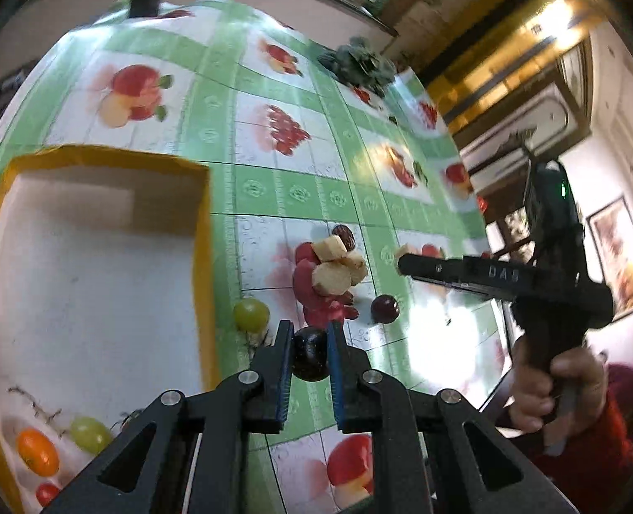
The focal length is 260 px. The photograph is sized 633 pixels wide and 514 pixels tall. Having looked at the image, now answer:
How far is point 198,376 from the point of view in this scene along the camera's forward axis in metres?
0.149

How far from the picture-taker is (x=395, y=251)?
0.309 meters

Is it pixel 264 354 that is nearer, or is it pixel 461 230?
pixel 264 354

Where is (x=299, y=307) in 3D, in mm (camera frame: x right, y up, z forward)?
(-14, -43, 214)

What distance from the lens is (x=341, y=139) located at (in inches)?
13.48

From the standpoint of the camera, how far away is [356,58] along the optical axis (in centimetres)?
40.7

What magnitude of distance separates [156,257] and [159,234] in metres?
0.018

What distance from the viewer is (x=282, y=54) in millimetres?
356

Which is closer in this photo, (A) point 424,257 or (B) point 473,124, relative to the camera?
(A) point 424,257

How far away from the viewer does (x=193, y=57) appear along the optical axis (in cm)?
22.1

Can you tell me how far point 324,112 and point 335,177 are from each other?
0.137 m

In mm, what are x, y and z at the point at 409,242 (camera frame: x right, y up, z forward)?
(126, 20, 332)

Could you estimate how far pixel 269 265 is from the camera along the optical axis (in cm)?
21.4

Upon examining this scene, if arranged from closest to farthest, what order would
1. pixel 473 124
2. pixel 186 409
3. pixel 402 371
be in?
pixel 186 409 < pixel 402 371 < pixel 473 124

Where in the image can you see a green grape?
[250,315]

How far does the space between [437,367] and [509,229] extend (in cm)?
308.5

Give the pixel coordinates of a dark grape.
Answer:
[310,359]

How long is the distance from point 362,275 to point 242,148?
0.178 m

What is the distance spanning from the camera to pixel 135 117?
0.175m
